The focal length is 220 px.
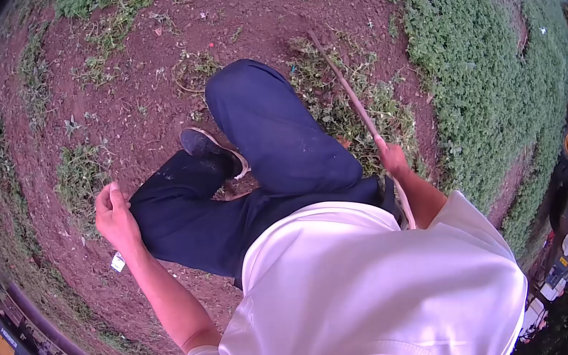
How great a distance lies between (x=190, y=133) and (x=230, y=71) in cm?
43.7

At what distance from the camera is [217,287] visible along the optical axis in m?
1.05

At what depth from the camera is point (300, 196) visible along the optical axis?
1.382 ft

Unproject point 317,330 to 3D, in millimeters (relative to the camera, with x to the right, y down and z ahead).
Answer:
(29, 137, 162)

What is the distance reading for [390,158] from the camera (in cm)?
55.4

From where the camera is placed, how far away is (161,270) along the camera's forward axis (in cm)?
32.1

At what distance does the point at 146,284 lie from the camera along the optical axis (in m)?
0.29

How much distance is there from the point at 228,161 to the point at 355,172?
41.8 cm

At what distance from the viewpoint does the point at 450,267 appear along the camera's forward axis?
147 mm

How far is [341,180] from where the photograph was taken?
39.9cm

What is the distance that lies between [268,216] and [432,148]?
93.6 cm

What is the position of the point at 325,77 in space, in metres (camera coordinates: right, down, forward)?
(0.135, -0.334, 0.673)

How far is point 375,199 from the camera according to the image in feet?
1.46

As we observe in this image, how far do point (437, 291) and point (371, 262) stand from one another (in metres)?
0.08

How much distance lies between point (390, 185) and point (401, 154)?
16.4 cm

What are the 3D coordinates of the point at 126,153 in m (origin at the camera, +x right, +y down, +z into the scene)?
(-0.631, -0.104, 0.722)

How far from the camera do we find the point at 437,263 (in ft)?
0.53

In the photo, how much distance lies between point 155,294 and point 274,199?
299 millimetres
